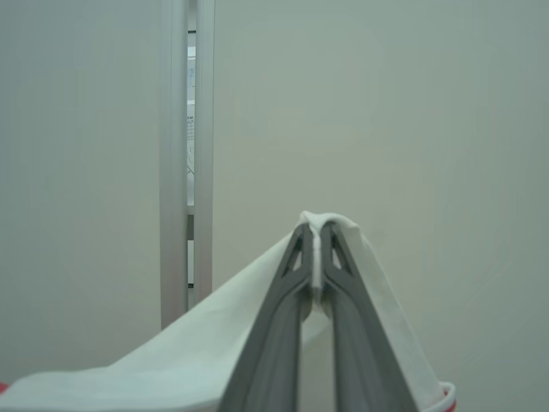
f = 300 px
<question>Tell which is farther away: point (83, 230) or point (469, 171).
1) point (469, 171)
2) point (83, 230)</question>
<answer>2) point (83, 230)</answer>
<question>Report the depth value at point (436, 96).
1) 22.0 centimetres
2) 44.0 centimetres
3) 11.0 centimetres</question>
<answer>2) 44.0 centimetres</answer>
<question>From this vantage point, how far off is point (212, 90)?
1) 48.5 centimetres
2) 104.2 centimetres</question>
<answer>1) 48.5 centimetres</answer>
